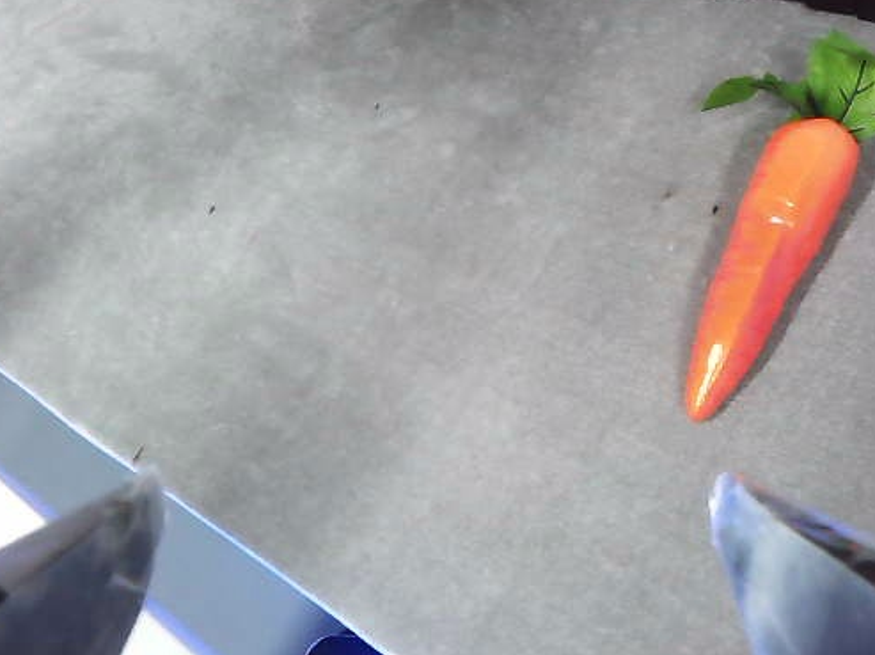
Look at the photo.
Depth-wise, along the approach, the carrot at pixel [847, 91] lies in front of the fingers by 0.25 m.
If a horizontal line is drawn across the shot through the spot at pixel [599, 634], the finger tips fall above it.
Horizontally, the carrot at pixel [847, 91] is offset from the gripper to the right.
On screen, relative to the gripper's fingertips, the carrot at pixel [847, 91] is higher.
